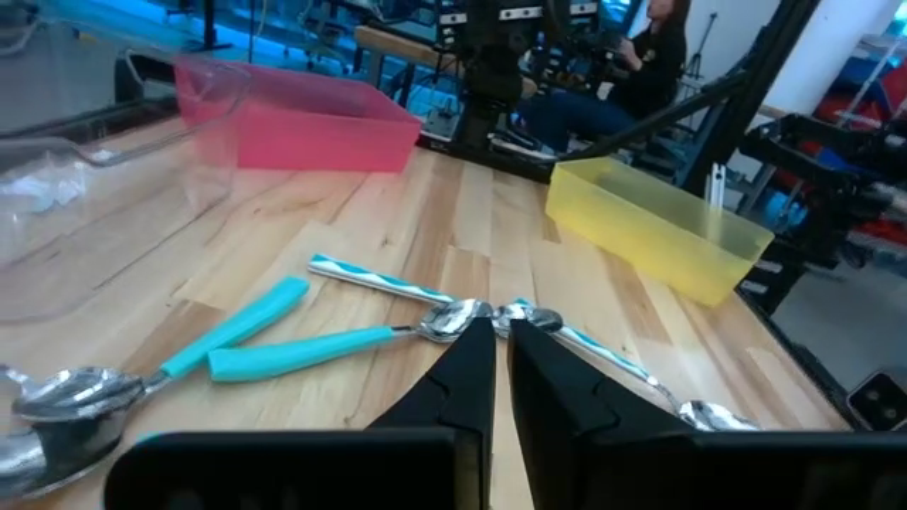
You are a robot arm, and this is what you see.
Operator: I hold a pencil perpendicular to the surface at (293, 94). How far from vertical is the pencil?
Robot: 68°
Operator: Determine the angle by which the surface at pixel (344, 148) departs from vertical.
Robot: 3°
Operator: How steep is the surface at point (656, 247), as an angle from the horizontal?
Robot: 88°
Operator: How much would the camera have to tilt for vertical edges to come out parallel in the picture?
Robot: 28°
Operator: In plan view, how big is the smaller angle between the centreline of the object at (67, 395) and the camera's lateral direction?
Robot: 50°
